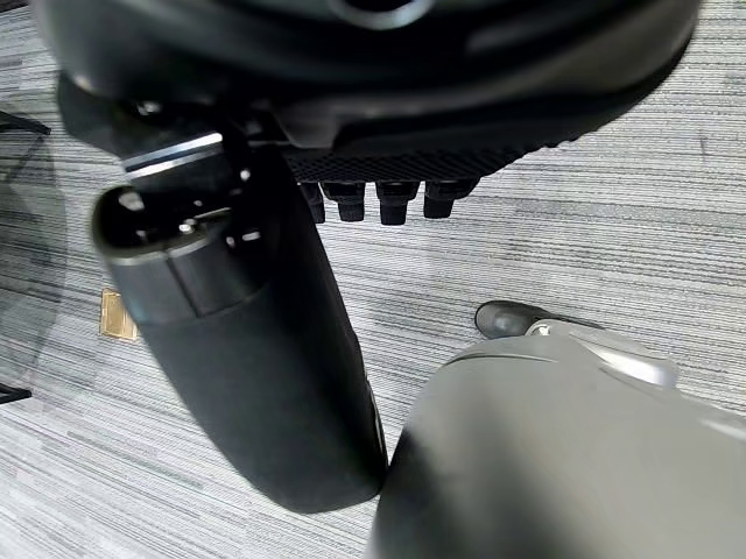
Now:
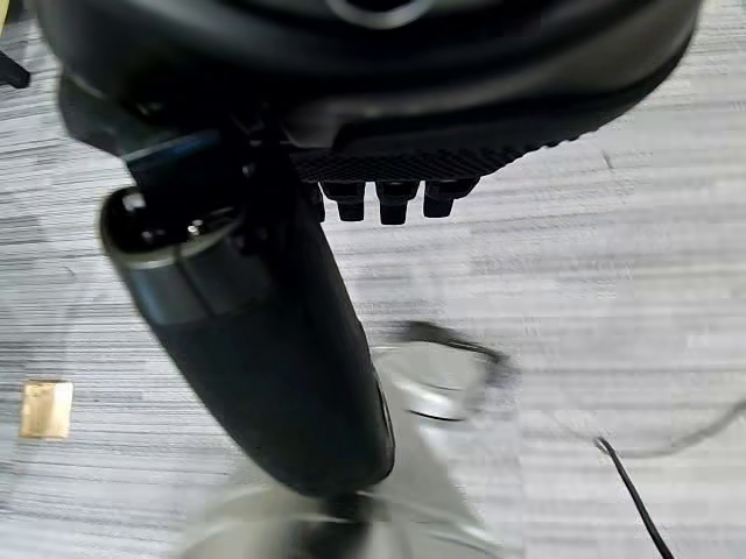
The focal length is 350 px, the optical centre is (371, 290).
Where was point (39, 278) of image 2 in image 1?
hidden
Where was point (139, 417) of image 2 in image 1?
hidden
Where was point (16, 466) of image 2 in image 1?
[98, 356]
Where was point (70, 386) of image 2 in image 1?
hidden
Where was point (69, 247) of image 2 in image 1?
hidden
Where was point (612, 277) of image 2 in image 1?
[673, 288]
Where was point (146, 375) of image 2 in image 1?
hidden
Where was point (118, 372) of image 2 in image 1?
hidden
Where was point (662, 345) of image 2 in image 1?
[707, 372]
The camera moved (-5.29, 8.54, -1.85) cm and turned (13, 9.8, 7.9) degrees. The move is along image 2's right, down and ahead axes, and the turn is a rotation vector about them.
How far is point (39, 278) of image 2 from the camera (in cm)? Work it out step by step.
In image 1: hidden, so can't triangulate
Depth ≈ 77.5 cm
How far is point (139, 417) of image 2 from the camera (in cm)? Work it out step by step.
In image 1: hidden, so can't triangulate
Depth ≈ 67.7 cm
